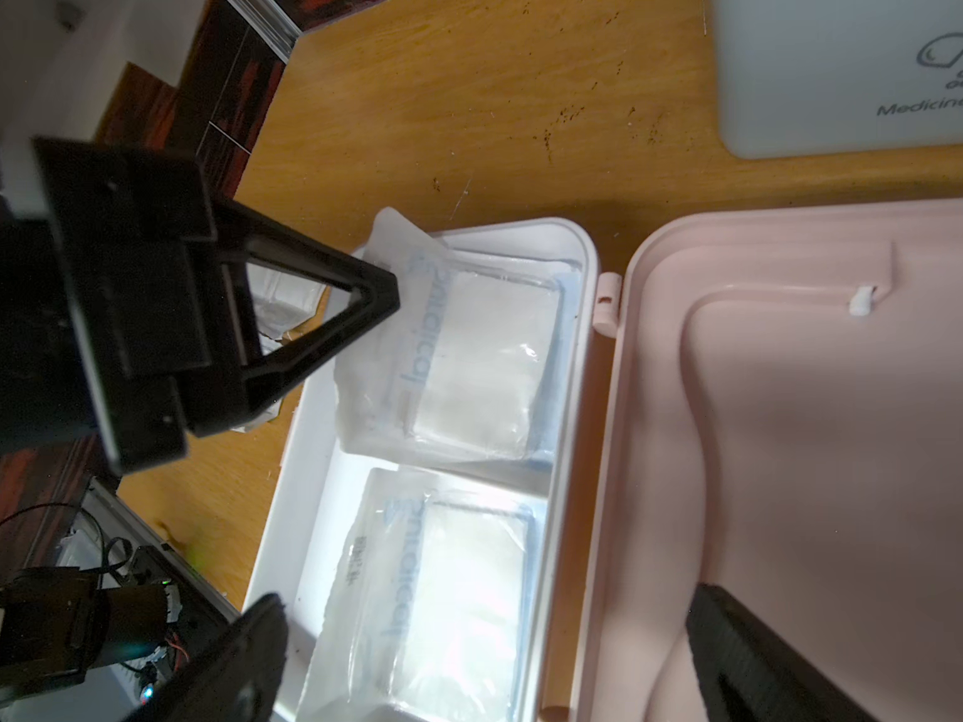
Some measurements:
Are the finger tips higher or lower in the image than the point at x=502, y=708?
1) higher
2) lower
1)
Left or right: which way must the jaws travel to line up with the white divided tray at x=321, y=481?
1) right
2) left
2)
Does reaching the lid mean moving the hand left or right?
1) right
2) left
1)
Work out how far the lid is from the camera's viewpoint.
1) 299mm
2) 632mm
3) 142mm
3)
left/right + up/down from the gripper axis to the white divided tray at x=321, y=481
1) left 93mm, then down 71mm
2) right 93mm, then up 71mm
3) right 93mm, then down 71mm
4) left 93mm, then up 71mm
1)
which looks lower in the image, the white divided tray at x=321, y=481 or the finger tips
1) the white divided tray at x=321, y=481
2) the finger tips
2)
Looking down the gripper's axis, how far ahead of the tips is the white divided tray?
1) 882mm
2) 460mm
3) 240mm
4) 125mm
4)
